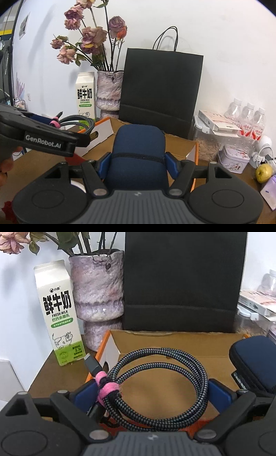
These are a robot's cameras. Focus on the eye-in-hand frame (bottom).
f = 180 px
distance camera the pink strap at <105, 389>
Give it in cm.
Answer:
13.5 cm.
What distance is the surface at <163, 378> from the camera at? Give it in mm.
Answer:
376 mm.
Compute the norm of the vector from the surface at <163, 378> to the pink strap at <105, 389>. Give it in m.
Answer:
0.255 m.
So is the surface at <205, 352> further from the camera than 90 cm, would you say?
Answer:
No.
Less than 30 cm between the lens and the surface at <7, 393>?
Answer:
No.
